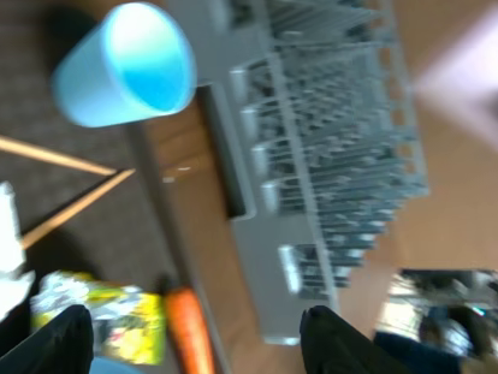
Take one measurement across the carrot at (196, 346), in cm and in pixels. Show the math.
Actual size ~ 2.9 cm
Edge pixels: (179, 351), (210, 343)
Size in the image = sqrt((210 - 179)**2 + (351 - 343)**2) = 32 px
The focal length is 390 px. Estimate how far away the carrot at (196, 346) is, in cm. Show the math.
Depth = focal length * actual size / size in the image = 390 * 2.9 / 32 = 35.3 cm
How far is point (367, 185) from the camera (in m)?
0.666
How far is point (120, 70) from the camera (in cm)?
31.0
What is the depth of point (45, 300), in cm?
25.0
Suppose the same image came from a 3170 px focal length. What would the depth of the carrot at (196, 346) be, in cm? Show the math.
Depth = focal length * actual size / size in the image = 3170 * 2.9 / 32 = 287.3 cm
